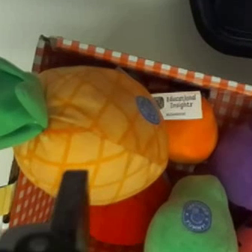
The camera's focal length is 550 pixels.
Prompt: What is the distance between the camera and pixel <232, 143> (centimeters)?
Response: Its depth is about 38.7 centimeters.

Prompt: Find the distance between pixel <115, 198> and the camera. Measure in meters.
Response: I'd estimate 0.329 meters.

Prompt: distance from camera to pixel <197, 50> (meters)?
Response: Roughly 0.435 meters.

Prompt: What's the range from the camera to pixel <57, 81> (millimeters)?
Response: It's roughly 319 millimeters from the lens.

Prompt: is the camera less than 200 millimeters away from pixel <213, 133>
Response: no

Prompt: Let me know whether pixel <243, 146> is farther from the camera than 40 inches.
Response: no

